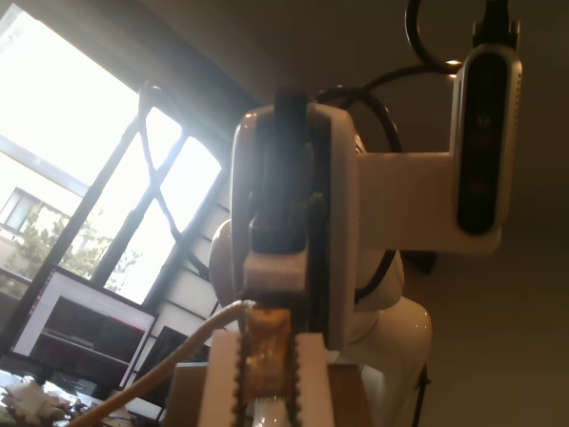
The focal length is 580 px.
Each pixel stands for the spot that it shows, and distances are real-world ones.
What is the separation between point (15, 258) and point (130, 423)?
3.843 ft

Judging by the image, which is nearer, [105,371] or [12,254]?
[105,371]

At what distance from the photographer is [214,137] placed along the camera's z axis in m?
3.087

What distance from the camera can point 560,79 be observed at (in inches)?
76.09

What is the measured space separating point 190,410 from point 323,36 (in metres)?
2.138

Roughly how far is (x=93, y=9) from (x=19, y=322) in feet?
4.349

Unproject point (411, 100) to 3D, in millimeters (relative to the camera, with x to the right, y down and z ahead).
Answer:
(502, -447, 2318)

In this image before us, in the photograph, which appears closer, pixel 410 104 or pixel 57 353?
pixel 57 353

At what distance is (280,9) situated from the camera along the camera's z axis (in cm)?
207.5

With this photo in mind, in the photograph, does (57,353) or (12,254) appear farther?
(12,254)

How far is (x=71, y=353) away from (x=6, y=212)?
0.945 meters

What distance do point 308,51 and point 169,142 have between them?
1194 millimetres

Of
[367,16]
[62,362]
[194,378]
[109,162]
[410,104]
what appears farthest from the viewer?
[109,162]

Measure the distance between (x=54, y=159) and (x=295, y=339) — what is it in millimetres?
2906

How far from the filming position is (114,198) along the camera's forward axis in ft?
9.669

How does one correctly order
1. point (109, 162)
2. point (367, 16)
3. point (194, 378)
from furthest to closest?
point (109, 162), point (367, 16), point (194, 378)

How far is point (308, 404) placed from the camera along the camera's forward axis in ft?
0.346

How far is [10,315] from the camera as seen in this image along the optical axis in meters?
2.750

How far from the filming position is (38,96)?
8.953 ft

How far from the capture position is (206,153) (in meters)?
3.262

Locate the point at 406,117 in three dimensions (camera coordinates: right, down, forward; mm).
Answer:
(509, -399, 2438)

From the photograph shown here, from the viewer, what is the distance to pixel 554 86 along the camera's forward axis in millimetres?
1972

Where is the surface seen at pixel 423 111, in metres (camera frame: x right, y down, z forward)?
(0.561, -0.409, 2.358)
